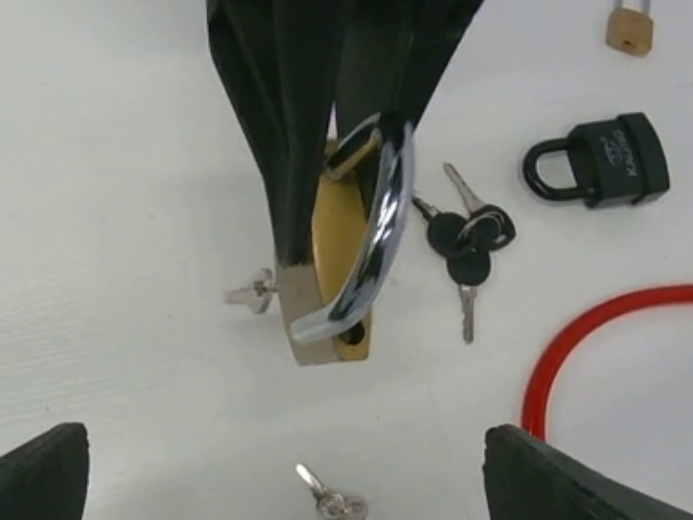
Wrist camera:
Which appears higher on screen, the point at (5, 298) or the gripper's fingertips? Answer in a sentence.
The point at (5, 298) is higher in the picture.

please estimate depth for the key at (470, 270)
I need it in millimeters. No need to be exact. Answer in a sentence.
The key at (470, 270) sits about 418 millimetres away.

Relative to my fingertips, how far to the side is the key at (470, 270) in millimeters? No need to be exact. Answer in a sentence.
It's 106 millimetres to the right.

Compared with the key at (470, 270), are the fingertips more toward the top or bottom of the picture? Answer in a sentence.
The fingertips are nearer the bottom of the picture than the key at (470, 270).

